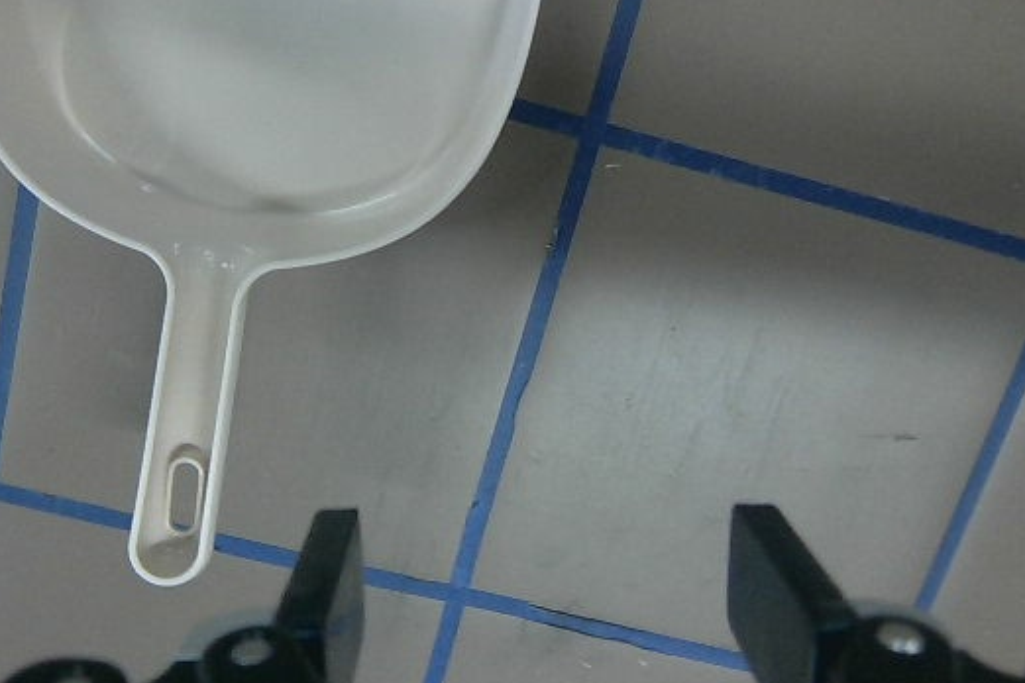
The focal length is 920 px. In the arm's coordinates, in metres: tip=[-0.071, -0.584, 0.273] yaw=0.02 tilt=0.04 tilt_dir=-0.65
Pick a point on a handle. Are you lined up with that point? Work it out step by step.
Handle: pixel (201, 338)
Where the gripper would land: (500, 265)
Gap right in the picture ~ -0.120 m
Gap up in the picture ~ -0.015 m
Picture right, in the arm's axes = (cos(yaw), sin(yaw)) = (cos(0.02), sin(0.02)) = (1.000, 0.020)
Picture up, in the arm's axes = (-sin(yaw), cos(yaw)) = (-0.020, 1.000)
Move = gap right * picture right + gap up * picture up = -0.120 * (1.000, 0.020) + (-0.015) * (-0.020, 1.000) = (-0.120, -0.017) m
Goal = tip + move = (-0.071, -0.584) + (-0.120, -0.017) = (-0.191, -0.601) m
Length of the move = sqrt((-0.120)**2 + (-0.017)**2) = 0.121 m
Lined up (within 0.02 m)? 0.121 >= 0.02, so no
